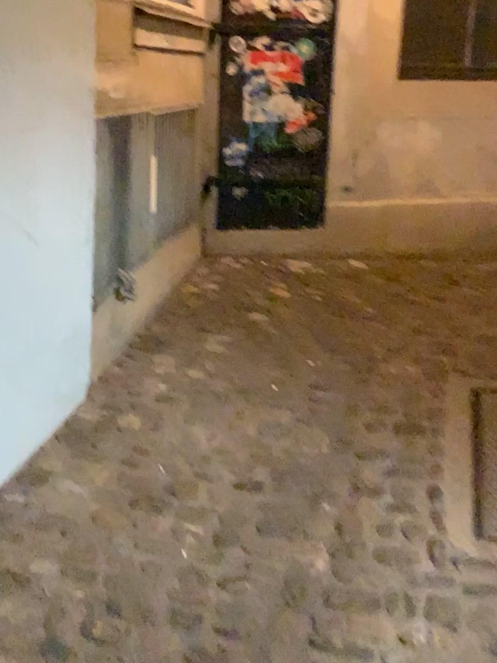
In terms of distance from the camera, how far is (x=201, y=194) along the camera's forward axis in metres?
4.03

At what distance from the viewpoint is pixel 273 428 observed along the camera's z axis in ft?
8.92

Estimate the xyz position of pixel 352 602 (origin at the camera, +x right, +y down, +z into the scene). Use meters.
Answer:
(0.23, 0.61, 1.96)

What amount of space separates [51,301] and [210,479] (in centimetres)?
68

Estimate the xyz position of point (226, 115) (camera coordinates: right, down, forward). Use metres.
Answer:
(-0.11, -1.06, 4.05)

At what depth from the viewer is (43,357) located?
2.38m

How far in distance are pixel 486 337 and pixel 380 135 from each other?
1282 mm

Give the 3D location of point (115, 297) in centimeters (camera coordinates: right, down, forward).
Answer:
(-46, -12, 289)

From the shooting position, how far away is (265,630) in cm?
187

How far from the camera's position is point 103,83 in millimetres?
2545

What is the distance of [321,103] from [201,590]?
110 inches

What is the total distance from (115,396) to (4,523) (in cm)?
74

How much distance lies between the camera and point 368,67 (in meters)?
4.11

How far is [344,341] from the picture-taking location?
11.3 ft

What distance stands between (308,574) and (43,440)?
0.87m

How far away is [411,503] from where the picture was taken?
234 centimetres

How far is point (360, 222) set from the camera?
14.3 feet

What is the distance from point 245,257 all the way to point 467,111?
1.38m
